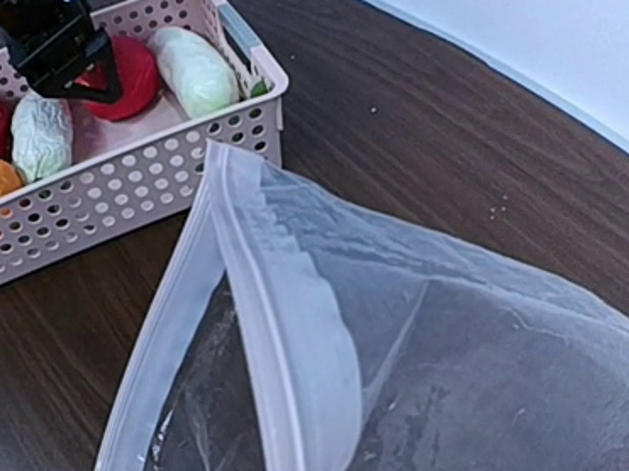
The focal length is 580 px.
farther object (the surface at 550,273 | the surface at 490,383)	the surface at 550,273
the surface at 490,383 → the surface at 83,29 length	35.5 cm
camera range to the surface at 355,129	46.8 cm
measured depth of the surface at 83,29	36.7 cm
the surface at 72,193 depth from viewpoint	35.3 cm
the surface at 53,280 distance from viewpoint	38.7 cm
